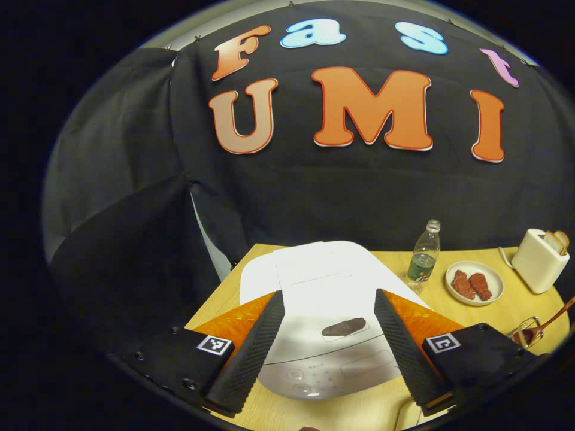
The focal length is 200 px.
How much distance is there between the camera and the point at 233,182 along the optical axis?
2.646ft

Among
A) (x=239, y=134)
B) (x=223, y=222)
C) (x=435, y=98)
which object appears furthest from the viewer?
(x=223, y=222)

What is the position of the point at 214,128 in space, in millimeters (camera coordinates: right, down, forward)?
(-331, -412, 700)

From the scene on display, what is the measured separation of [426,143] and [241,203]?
2.530ft

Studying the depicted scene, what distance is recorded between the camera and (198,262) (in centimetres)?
94.4

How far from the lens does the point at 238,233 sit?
991mm

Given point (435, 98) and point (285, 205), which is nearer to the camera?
point (435, 98)

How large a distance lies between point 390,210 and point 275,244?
20.57 inches

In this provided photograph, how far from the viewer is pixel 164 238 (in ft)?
2.311

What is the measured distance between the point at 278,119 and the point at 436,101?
0.502m

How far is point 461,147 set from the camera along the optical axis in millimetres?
362

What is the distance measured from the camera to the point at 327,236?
0.712 meters

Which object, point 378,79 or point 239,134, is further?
point 239,134

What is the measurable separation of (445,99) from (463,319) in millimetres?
690

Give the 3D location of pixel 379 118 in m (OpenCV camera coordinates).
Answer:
(0.245, -0.319, 0.432)

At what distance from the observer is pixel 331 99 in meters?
0.456

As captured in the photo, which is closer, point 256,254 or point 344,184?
point 344,184

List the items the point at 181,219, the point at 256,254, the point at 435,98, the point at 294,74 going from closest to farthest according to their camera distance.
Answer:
the point at 435,98 < the point at 294,74 < the point at 256,254 < the point at 181,219

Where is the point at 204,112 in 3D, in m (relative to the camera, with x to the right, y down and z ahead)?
(-0.396, -0.506, 0.682)

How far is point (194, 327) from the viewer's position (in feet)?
1.252

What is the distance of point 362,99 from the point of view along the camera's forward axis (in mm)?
422

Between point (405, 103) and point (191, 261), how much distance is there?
45.70 inches

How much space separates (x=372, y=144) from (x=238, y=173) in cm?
51.8
